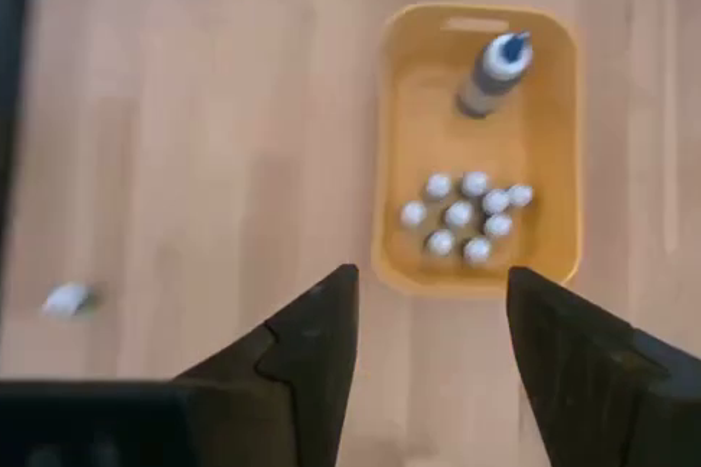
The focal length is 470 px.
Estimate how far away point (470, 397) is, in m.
0.38
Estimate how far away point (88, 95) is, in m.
0.39
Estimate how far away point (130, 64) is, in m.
0.39
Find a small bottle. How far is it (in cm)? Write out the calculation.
Position in the image: (504, 59)
Edge pixels: (477, 59), (512, 85)
Span in the image = √((512 − 477)² + (85 − 59)²) = 44 px
True span ≈ 3.1 cm
Depth = focal length × true span / span in the image = 470 × 3.1 / 44 = 33.1 cm
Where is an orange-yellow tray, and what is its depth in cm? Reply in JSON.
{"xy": [519, 144], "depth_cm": 40.3}
